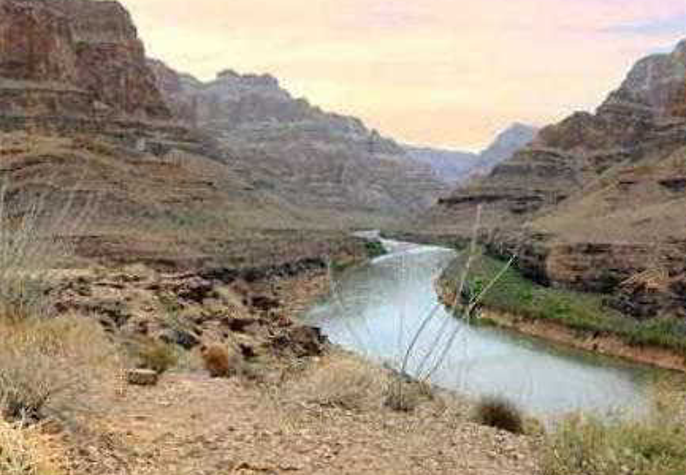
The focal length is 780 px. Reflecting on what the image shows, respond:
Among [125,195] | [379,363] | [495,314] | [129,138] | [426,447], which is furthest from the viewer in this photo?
[129,138]

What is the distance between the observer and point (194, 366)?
37.2 ft

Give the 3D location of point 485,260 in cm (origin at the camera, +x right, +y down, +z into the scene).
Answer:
(1133, 187, 6144)

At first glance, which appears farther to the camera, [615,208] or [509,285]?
[615,208]

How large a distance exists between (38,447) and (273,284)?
142 ft

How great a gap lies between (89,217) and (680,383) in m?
31.0

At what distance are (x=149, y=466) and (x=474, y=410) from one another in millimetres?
5741

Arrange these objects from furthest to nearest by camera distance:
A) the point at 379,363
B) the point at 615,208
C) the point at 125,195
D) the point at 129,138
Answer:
the point at 129,138
the point at 615,208
the point at 125,195
the point at 379,363

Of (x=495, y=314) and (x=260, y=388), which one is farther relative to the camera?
(x=495, y=314)

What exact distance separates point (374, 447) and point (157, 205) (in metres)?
46.1

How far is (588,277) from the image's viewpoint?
44.3 metres

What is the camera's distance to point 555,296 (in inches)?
1650

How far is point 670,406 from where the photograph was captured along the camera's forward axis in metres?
7.08

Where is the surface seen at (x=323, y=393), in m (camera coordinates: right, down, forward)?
(-0.23, 1.87, 9.19)

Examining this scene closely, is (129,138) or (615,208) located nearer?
(615,208)

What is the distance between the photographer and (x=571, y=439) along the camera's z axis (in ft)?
18.9

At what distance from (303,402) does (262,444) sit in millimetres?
2264

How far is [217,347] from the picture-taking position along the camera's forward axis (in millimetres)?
11461

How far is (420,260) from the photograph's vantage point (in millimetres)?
73189

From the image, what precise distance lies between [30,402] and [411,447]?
11.1 feet

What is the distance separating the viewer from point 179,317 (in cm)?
1608

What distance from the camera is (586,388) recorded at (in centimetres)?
2523

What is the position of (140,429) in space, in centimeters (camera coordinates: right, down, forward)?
(-179, 171, 681)
